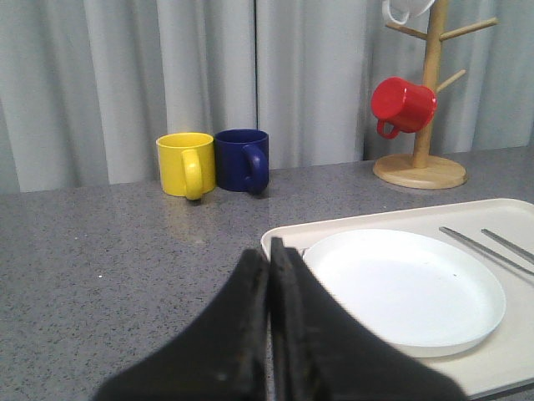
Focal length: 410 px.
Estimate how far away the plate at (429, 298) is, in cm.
40.3
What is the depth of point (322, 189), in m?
0.652
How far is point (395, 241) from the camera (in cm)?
46.6
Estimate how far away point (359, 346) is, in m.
0.068
